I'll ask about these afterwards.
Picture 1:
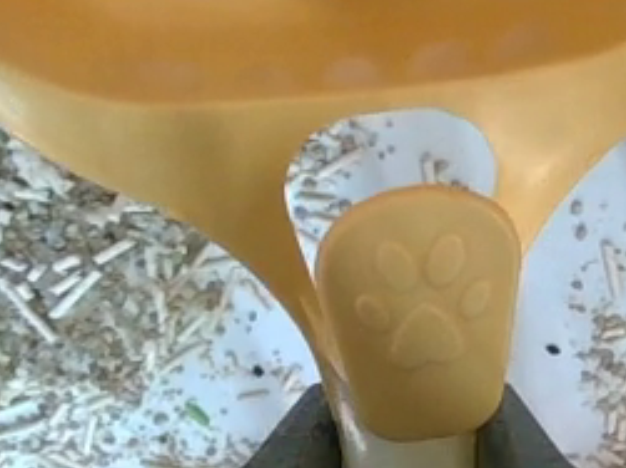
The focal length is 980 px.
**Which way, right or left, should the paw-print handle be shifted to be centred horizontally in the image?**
Left.

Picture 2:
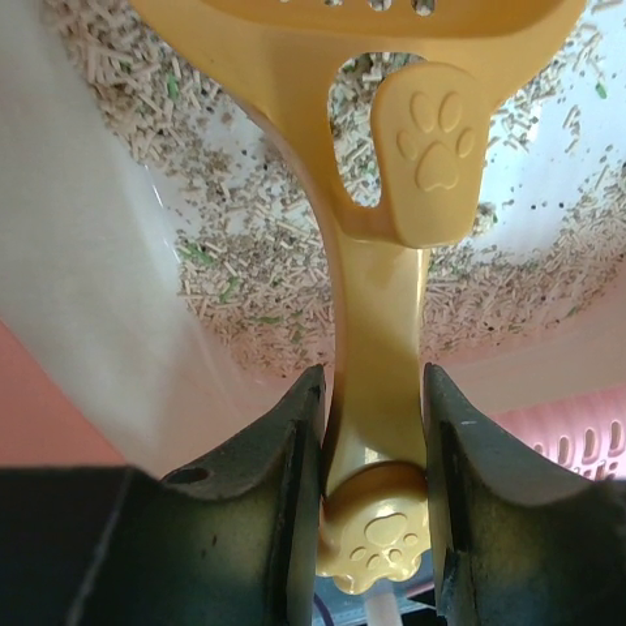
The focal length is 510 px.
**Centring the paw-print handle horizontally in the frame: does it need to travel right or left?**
Left.

